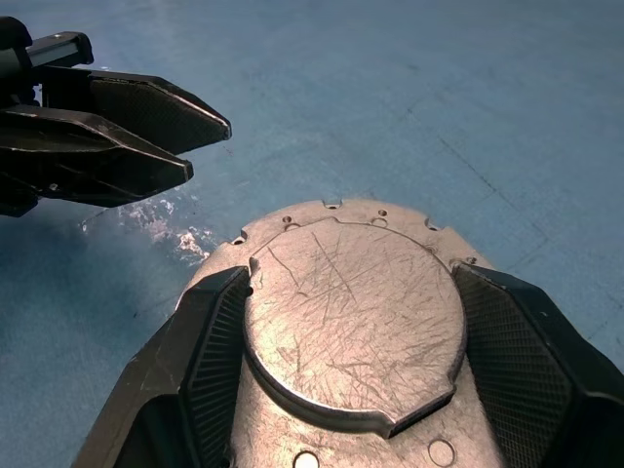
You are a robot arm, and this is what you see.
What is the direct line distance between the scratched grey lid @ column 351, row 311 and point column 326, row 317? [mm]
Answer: 6 mm
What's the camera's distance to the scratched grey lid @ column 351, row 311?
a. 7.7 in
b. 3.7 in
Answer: b
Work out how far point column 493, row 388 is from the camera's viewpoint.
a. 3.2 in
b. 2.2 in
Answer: a
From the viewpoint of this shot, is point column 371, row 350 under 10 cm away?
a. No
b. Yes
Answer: b
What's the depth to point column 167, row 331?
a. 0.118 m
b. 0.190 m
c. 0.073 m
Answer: c
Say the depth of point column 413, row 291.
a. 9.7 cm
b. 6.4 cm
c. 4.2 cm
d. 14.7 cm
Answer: a
